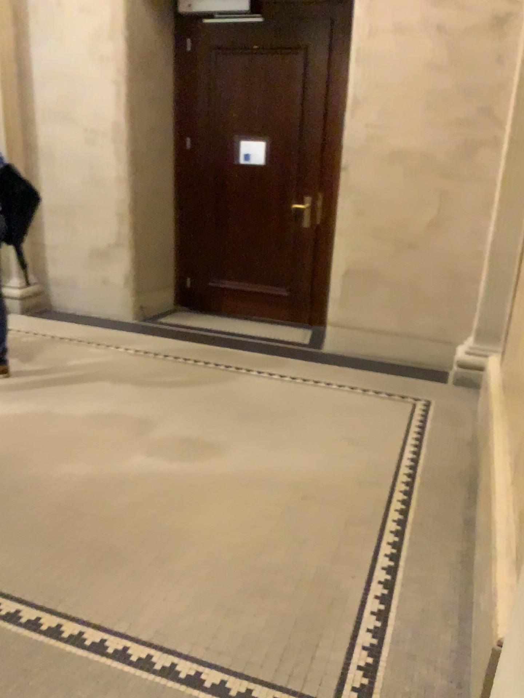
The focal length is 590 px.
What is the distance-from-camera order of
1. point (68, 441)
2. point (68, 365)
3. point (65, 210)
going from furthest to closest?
1. point (65, 210)
2. point (68, 365)
3. point (68, 441)

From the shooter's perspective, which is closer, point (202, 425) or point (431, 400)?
point (202, 425)

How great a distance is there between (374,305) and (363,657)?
2.81 m

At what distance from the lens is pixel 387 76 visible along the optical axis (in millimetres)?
3789

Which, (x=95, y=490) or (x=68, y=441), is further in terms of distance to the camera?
(x=68, y=441)

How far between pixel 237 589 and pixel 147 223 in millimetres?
3602

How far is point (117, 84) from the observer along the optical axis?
4.42m

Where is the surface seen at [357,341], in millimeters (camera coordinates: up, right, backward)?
(46, 703, -4383)

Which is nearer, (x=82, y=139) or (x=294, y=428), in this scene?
(x=294, y=428)

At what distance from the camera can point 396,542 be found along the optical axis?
2.32 meters

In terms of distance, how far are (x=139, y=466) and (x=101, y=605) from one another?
0.89m

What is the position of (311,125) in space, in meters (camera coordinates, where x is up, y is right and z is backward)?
(1.73, 0.37, -4.58)

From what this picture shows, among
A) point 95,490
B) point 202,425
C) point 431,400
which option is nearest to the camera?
point 95,490

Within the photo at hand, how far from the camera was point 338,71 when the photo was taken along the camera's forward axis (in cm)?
416

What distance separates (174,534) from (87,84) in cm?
362

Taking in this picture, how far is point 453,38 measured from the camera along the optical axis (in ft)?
11.8

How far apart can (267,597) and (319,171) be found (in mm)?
3491

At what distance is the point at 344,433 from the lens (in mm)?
3217

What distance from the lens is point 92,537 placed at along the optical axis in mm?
2277

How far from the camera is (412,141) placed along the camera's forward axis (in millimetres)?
3854

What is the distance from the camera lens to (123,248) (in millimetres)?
4781

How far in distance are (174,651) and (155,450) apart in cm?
127

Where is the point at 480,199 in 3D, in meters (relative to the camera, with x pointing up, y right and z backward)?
(0.96, 1.41, -3.81)
